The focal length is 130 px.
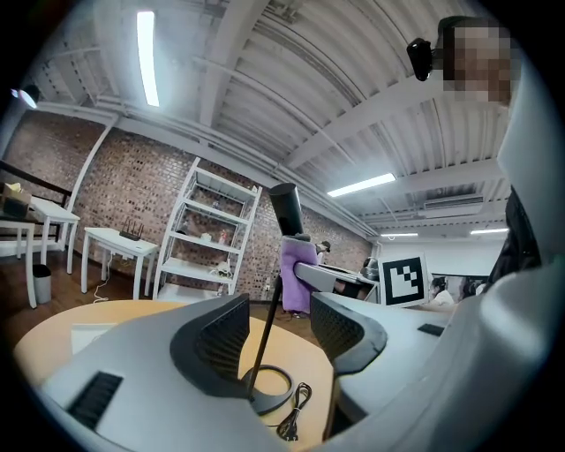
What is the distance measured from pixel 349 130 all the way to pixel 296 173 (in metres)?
1.389

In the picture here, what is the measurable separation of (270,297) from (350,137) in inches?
125.81

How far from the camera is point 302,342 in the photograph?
49.6 centimetres

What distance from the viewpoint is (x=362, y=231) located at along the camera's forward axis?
14.917 ft

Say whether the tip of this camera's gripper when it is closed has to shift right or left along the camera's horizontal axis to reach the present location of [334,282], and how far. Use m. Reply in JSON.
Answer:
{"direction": "right", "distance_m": 0.066}

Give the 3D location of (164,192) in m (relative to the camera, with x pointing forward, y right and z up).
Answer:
(1.676, -1.833, 0.519)

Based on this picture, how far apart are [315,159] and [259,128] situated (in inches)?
44.68

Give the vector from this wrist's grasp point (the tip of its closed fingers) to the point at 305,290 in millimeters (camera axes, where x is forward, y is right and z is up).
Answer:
(92, 31, -52)

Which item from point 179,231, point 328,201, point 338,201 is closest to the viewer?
point 179,231

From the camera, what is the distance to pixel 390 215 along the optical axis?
10.884ft

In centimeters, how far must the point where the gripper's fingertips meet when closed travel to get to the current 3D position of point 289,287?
10.5

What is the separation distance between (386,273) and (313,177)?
3.062 metres

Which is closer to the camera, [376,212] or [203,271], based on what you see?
[203,271]

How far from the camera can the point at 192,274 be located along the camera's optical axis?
4.428 feet

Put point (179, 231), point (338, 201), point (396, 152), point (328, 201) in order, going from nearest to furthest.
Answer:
point (179, 231), point (396, 152), point (328, 201), point (338, 201)

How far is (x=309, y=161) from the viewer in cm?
243.7

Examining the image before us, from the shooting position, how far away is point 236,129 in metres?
1.975

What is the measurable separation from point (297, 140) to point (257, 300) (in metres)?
3.018

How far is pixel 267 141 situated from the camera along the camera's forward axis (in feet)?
7.114

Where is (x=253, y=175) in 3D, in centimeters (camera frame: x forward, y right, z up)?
(247.3, -53.0, 96.6)

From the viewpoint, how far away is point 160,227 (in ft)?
5.364

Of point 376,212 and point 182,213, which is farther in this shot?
point 376,212

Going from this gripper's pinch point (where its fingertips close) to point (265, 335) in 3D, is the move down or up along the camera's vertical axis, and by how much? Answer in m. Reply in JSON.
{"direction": "down", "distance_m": 0.132}

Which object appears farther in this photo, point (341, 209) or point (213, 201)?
point (341, 209)

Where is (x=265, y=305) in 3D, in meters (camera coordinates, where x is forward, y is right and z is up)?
(2.441, -0.319, -1.616)

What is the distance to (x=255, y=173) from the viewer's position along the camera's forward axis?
2494 millimetres

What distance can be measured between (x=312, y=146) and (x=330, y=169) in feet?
2.736
